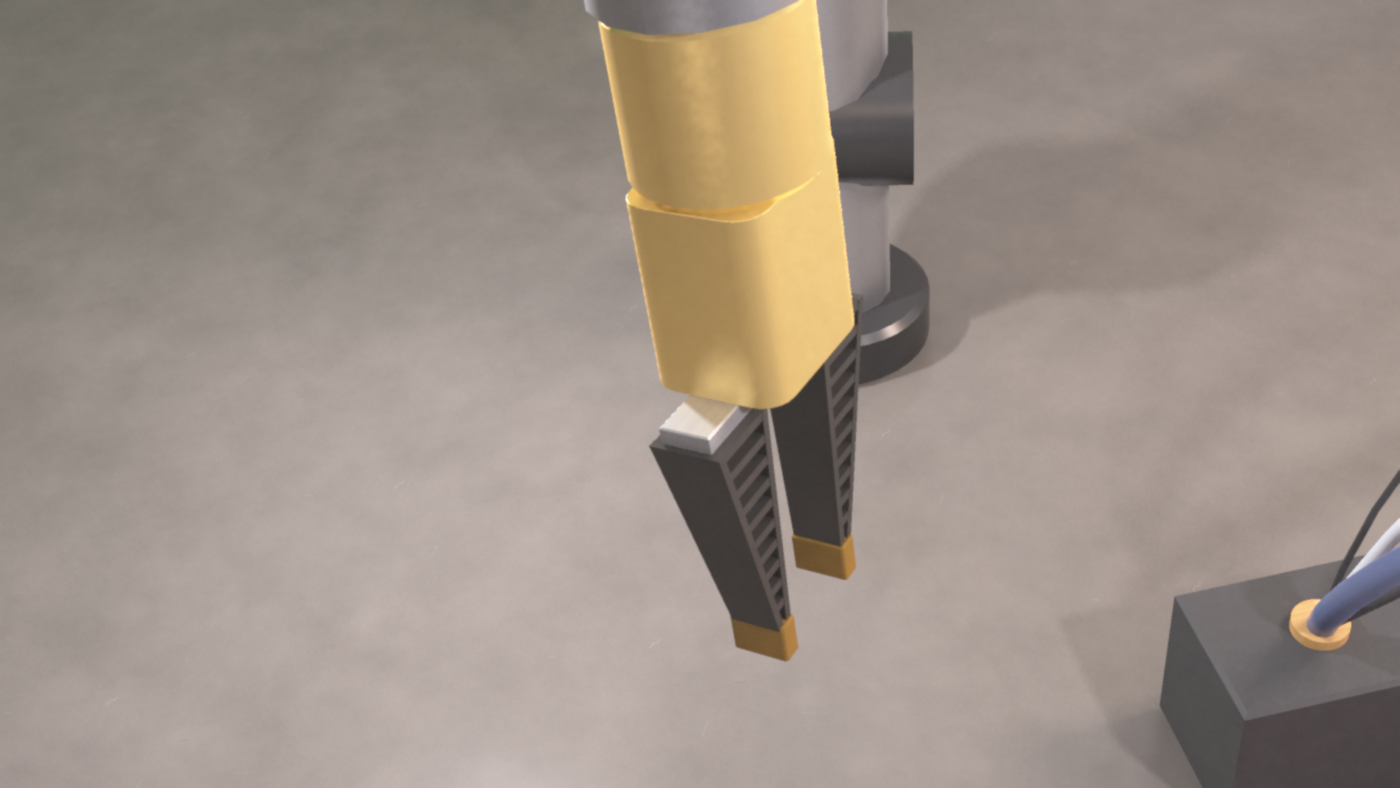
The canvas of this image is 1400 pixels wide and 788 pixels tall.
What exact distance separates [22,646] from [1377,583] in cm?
64.7

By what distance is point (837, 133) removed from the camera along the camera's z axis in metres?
0.92

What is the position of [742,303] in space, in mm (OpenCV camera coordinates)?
(11, -24, 484)

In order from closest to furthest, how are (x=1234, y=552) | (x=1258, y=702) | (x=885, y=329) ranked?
(x=1258, y=702), (x=1234, y=552), (x=885, y=329)

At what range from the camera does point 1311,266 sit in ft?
3.49

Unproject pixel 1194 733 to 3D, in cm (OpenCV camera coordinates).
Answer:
(21.6, 14.9, 78.9)

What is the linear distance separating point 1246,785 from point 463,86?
77.3 cm

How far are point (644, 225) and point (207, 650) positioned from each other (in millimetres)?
508

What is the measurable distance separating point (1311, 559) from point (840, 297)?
467 millimetres

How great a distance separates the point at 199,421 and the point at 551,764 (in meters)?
0.34

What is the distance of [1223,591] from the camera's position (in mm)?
777

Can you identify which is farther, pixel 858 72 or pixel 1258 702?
pixel 858 72

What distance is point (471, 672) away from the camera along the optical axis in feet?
2.88

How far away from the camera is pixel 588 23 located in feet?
4.43

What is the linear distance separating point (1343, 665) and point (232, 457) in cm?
59.7

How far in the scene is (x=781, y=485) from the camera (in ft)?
3.15

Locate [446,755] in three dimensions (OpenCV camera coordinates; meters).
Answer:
(-0.118, 0.169, 0.842)

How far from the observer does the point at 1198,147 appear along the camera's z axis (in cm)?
116.5

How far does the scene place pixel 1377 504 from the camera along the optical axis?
28.19 inches

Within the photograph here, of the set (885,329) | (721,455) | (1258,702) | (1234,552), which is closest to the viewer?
(721,455)

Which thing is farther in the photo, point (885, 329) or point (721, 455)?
point (885, 329)

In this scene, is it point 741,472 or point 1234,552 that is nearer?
point 741,472

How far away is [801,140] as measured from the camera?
0.47m
